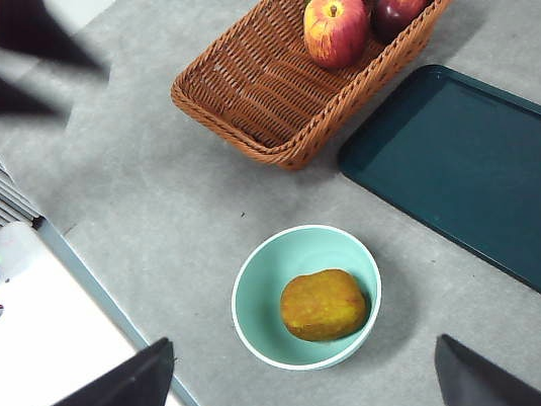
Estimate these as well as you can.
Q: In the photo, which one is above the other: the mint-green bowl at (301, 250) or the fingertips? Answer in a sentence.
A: In the photo, the mint-green bowl at (301, 250) is above the fingertips.
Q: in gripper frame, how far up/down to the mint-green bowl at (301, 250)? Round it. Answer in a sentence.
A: The gripper's vertical error to the mint-green bowl at (301, 250), expressed in its own frame, is 8 centimeters down.
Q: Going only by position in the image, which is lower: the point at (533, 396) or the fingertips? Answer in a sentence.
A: In the image, the point at (533, 396) appears lower than the fingertips.
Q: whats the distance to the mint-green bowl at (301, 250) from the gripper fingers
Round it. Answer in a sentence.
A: The distance separating the mint-green bowl from the fingertips is 28 centimeters.
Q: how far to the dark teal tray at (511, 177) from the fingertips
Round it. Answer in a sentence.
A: Measured from the fingertips, the dark teal tray is 35 centimeters away.
